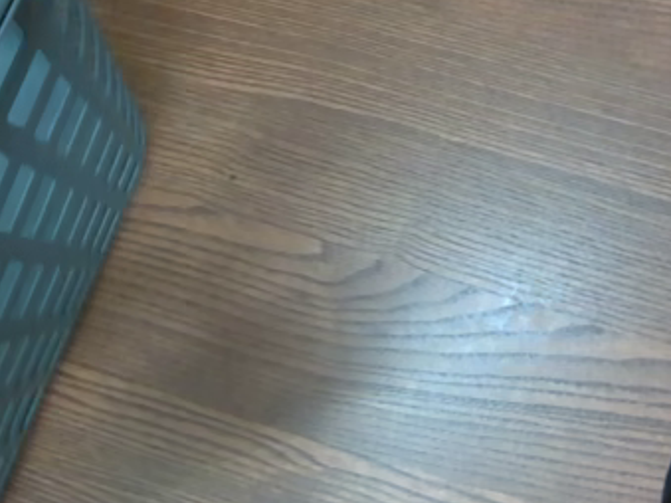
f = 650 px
> How much distance separates the camera from the surface at (561, 462) (cm)?
40.9
> How much distance separates the camera from the surface at (62, 159) (cm)?
27.3
> How much distance separates the camera from the surface at (88, 351) (cm)?
41.3
> How much distance separates the camera from the surface at (596, 440) (cm)?
41.1
> How much distance separates the camera from the surface at (189, 266) (cm)?
41.9
> How much distance separates the camera from the surface at (466, 208) (cm)?
42.6
> Give me the depth of the surface at (359, 137). [cm]
43.0
